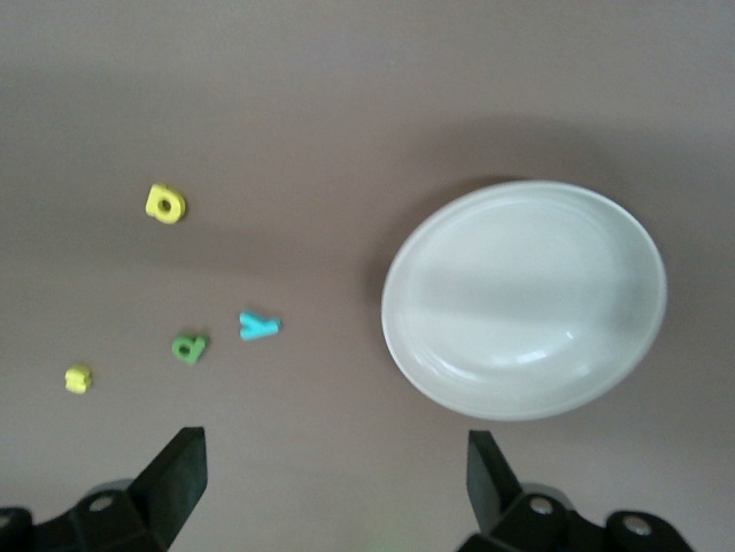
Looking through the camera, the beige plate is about 34 cm away.
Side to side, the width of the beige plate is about 20 cm.
